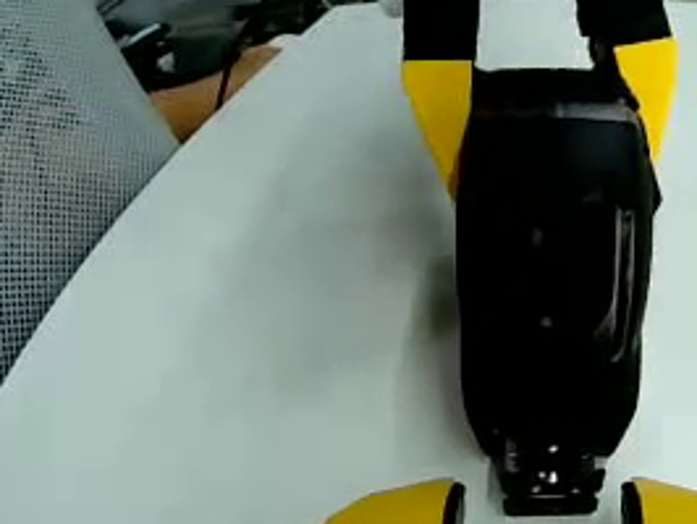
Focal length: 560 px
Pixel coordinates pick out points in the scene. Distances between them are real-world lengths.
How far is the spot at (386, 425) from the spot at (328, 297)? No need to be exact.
About 6 cm apart.

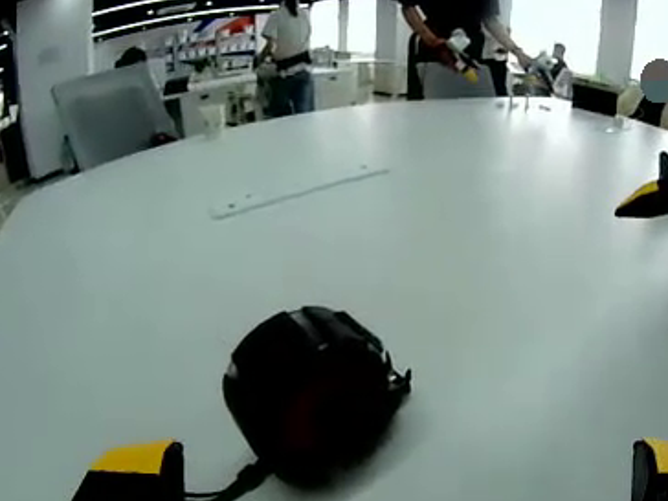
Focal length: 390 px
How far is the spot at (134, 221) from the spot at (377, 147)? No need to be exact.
About 49 cm apart.

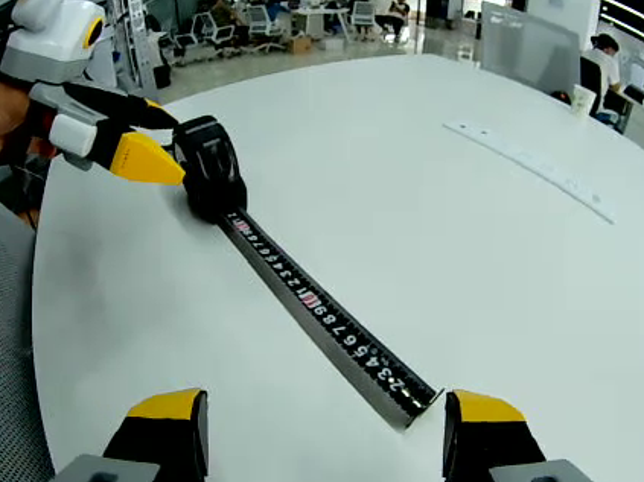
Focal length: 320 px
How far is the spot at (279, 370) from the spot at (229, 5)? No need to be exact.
About 583 cm apart.

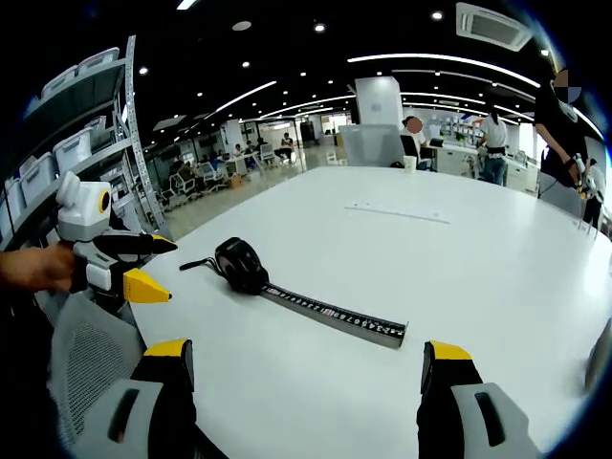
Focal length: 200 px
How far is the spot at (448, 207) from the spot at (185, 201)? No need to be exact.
About 522 cm apart.

